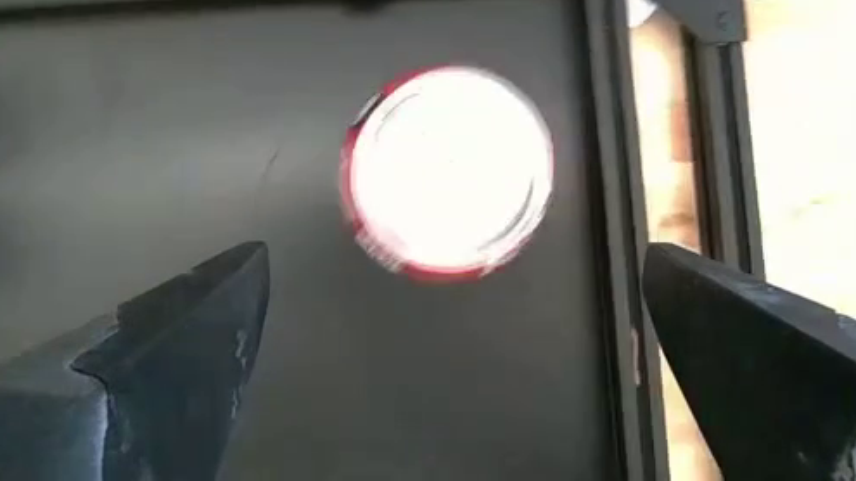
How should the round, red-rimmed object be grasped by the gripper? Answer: Gently, by its opposite sides
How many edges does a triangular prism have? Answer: Nine edges
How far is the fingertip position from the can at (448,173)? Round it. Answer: 5 cm
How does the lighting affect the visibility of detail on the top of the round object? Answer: The top is heavily overexposed, so most of its detail is lost in white glare.
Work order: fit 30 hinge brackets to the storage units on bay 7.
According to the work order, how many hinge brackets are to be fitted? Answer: The work order calls for 30 hinge brackets to be fitted.
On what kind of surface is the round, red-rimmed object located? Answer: The round object is on a dark grey, flat surface.
